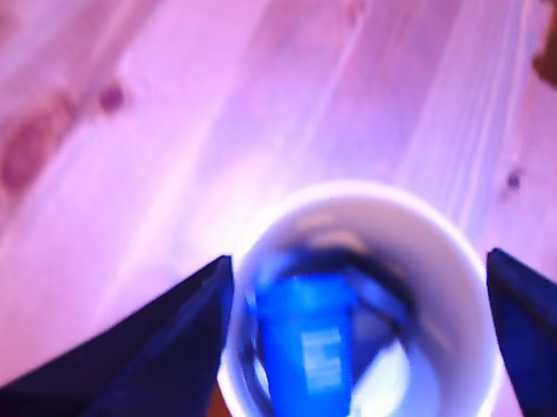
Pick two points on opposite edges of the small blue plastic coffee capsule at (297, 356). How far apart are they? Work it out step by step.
Real size ≈ 2.7 cm
Edges: (263, 356), (350, 356)
Apparent size = 350 − 263 = 87 px
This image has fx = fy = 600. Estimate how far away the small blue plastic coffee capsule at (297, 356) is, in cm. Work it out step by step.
Depth = focal length × real size / apparent size = 600 × 2.7 / 87 = 18.6 cm
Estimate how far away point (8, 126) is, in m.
0.262
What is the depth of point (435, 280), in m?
0.201
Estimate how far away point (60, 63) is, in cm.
27.9
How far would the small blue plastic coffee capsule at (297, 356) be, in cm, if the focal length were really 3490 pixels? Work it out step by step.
Depth = focal length × real size / apparent size = 3490 × 2.7 / 87 = 108.3 cm
